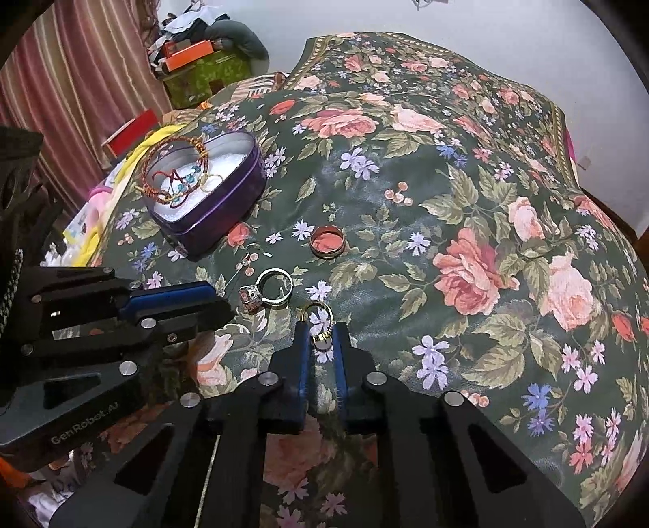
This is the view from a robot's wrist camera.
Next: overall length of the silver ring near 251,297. 3.2 centimeters
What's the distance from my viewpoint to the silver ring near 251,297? 13.7 centimeters
